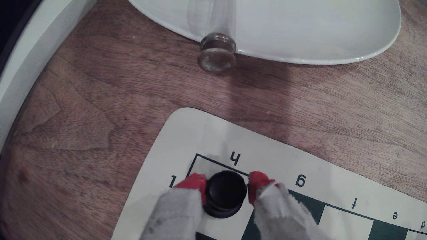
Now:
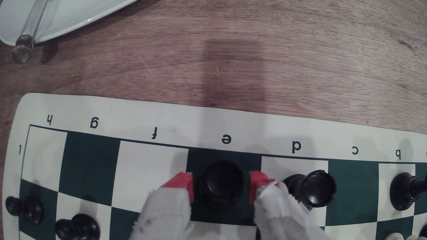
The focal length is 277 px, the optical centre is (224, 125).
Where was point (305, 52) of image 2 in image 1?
out of view
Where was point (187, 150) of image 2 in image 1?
[372, 221]
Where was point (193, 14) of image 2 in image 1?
[381, 91]
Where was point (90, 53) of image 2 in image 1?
[291, 93]
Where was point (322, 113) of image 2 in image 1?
out of view
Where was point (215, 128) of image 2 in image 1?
[390, 205]
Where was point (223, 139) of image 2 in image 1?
[393, 215]
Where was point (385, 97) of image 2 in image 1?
out of view
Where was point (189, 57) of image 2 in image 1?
[381, 137]
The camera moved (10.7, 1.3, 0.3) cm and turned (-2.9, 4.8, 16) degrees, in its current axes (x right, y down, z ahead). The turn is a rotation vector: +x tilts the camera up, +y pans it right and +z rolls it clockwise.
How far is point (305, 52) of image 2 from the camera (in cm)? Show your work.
Match in image 1: out of view, so can't triangulate
Estimated depth ≈ 16.1 cm
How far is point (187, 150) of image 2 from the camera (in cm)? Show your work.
Match in image 1: (372, 221)
Lens distortion: too large to triangulate
Estimated depth ≈ 13.7 cm
